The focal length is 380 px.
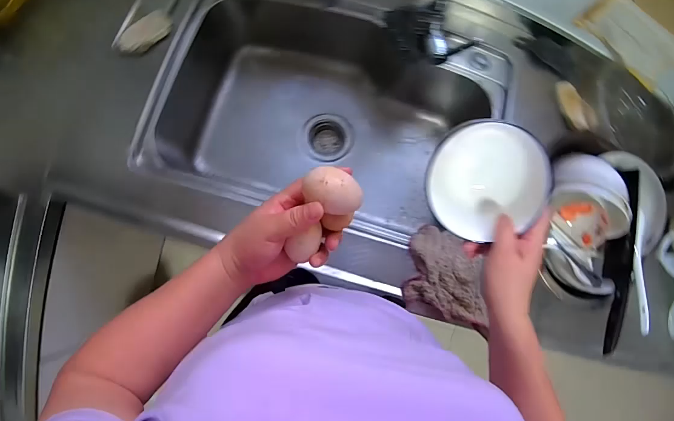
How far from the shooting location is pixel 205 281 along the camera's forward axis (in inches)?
12.82

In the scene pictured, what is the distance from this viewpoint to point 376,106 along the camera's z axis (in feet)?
2.661

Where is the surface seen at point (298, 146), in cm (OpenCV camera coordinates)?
(-8.4, -14.2, 81.9)

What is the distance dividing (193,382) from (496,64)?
696 mm

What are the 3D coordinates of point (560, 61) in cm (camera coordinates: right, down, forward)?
(43.5, -30.1, 59.4)

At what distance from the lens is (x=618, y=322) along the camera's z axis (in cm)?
43.9

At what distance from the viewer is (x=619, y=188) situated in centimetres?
42.6

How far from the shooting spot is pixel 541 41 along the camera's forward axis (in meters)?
0.596

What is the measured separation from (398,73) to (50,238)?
80.7 centimetres

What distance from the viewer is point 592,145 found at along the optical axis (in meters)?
0.503

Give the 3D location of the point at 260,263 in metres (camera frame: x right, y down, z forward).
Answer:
(-0.070, 0.048, 0.336)

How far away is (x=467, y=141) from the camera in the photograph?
38.1 cm

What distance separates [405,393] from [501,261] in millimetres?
201

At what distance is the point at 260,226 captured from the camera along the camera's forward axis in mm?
326

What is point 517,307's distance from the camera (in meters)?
0.331
